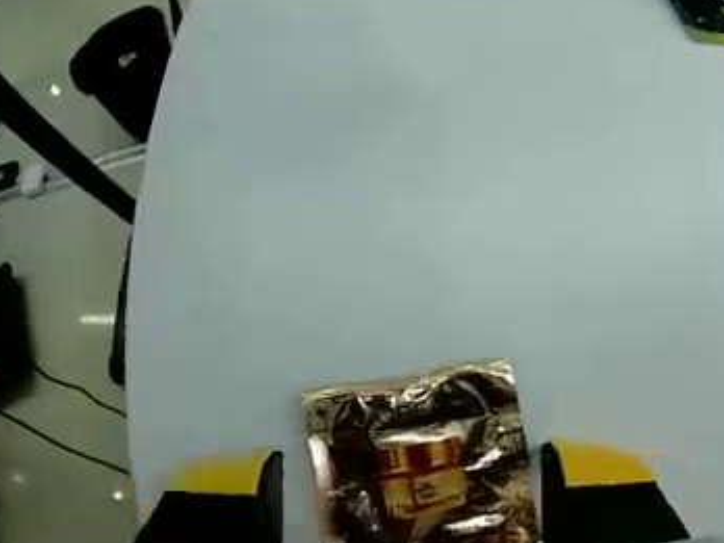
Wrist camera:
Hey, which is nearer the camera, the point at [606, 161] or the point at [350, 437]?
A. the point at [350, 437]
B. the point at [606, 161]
A.

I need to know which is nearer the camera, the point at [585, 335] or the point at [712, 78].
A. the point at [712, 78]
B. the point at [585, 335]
B.

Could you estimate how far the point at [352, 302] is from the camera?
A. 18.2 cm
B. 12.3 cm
B.

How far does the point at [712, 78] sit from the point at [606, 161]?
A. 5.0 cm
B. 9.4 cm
B.

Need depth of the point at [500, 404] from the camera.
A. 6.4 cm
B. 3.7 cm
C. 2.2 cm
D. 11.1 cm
D.

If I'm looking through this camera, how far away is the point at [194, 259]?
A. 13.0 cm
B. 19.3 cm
A.

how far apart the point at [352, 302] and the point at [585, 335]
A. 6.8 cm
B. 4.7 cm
A.

